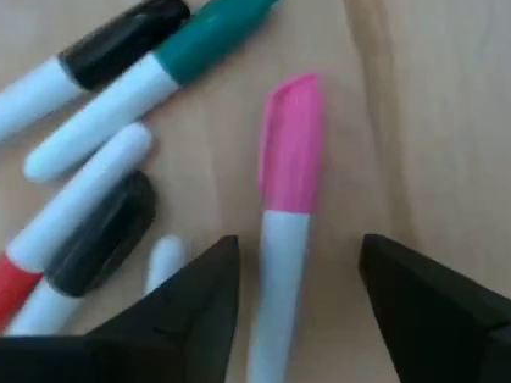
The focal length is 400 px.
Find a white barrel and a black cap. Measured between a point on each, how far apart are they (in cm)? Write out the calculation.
White barrel: at (45, 89), depth ≈ 11.7 cm
Black cap: at (96, 59), depth ≈ 11.3 cm
Offset in the image plane ≈ 1.9 cm
Depth offset = 11.7 - 11.3 = 0.4 cm
Total distance = sqrt(offset in the image plane^2 + depth offset^2) = sqrt(1.9^2 + 0.4^2) = 1.9 cm
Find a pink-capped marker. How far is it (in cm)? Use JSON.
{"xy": [292, 131], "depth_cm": 10.5}
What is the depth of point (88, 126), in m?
0.11
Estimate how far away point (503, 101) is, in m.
0.11
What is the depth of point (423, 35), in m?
0.11
